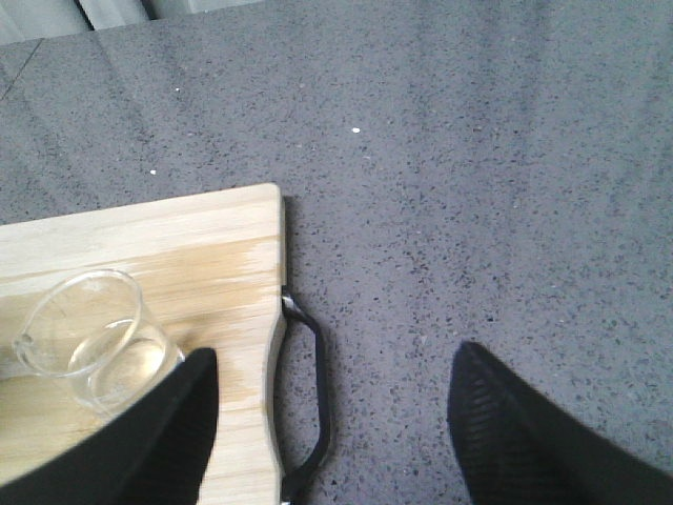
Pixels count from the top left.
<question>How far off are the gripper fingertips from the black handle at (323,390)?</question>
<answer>5 in</answer>
